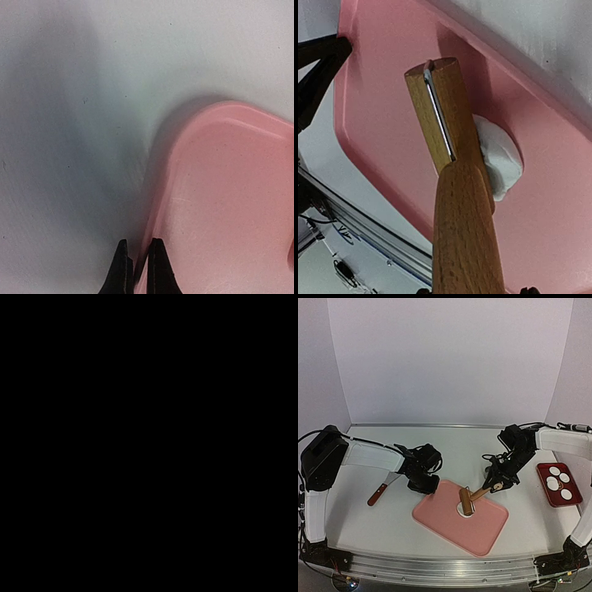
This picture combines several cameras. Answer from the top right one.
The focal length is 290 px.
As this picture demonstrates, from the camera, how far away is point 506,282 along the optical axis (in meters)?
0.271

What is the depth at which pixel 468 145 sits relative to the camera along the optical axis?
0.146 m

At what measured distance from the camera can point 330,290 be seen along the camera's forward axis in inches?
58.06

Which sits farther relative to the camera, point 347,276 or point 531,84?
point 347,276

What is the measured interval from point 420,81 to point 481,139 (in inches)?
1.92

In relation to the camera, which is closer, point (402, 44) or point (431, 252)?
point (402, 44)

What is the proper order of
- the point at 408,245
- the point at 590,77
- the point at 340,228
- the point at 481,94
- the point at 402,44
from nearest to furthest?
the point at 590,77 → the point at 481,94 → the point at 402,44 → the point at 408,245 → the point at 340,228

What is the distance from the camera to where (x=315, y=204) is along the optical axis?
1.854 ft

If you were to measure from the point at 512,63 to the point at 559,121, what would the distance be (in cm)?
4.1

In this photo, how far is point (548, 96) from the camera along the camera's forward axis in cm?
14.0

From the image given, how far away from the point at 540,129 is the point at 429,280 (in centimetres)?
31.3

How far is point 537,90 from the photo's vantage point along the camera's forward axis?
0.464 ft

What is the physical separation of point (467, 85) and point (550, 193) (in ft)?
0.283

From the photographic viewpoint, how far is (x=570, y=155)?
149 mm

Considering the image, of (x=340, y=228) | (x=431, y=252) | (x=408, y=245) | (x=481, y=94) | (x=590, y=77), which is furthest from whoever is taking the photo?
(x=340, y=228)

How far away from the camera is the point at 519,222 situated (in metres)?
0.207

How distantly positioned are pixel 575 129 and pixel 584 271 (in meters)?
0.123

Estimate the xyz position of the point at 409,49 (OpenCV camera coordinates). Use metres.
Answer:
(-0.025, -0.067, 0.190)

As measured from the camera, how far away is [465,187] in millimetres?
124

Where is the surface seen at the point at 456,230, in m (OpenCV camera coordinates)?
(0.004, 0.031, 0.104)

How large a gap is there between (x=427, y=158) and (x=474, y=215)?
0.437 feet

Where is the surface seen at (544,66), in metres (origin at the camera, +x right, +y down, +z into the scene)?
(0.049, -0.041, 0.134)

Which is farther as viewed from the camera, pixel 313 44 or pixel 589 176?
pixel 313 44
